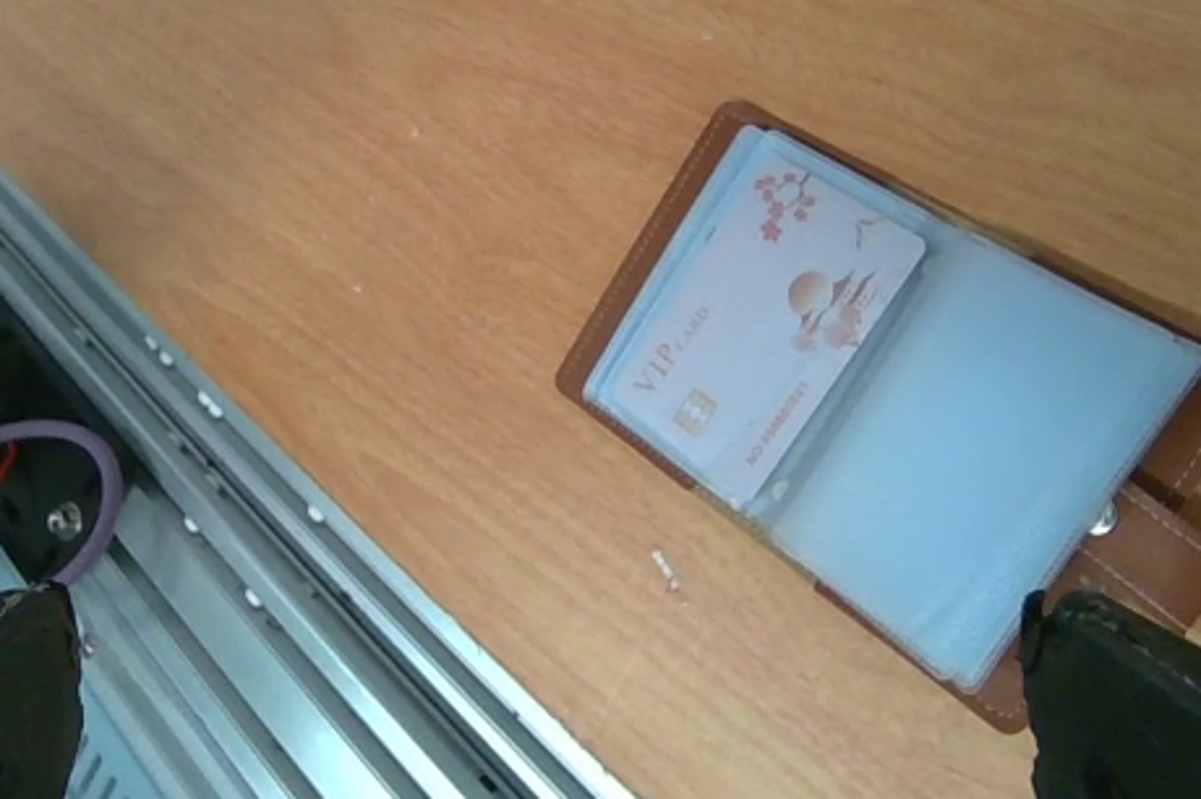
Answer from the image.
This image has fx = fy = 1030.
What is the maximum extent of the pale credit card, in cm? -> It measures roughly 8.5 centimeters.
What would you say the width of the pale credit card is, in cm? -> Around 5.5 centimeters across.
Which lies at the greater depth: the pale credit card or the brown card holder? -> The pale credit card is the farther one.
